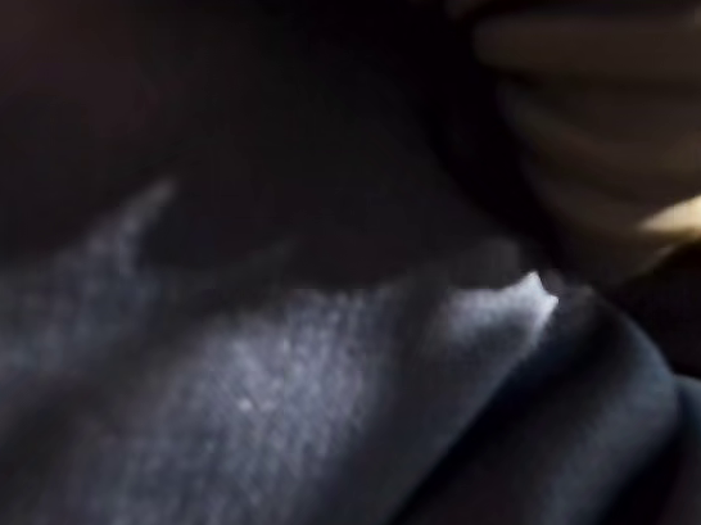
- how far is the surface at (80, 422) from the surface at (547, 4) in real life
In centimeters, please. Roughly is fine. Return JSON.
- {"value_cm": 8}
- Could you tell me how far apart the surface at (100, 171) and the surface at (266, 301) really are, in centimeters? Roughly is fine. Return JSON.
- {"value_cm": 3}
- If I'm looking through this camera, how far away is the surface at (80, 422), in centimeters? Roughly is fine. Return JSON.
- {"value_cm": 5}
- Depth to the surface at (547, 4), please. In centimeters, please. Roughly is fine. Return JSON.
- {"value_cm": 5}
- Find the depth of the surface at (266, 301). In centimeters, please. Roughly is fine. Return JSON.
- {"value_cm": 7}
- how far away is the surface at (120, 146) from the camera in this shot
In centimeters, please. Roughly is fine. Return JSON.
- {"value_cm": 7}
